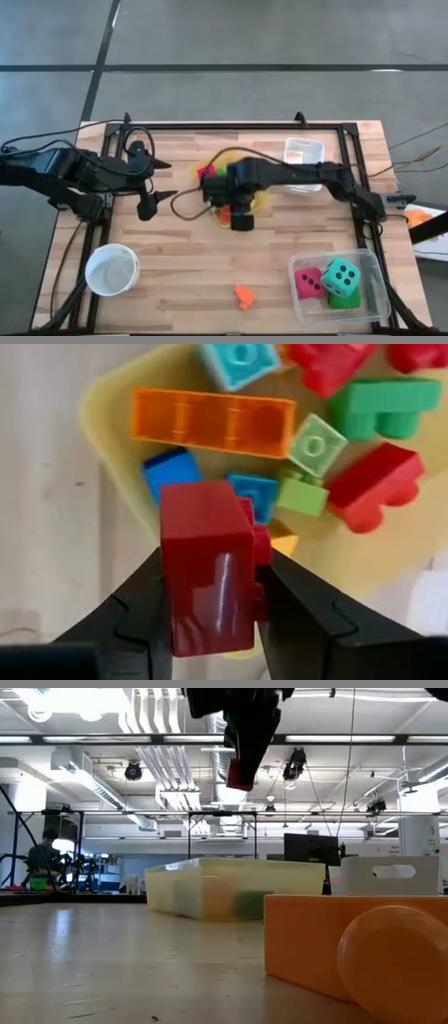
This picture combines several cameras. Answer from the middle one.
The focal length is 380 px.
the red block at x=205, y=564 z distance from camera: 8.2 cm
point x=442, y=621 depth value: 36.6 cm
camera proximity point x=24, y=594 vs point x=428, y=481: point x=24, y=594
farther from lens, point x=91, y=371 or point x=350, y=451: point x=350, y=451
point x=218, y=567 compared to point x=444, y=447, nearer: point x=218, y=567
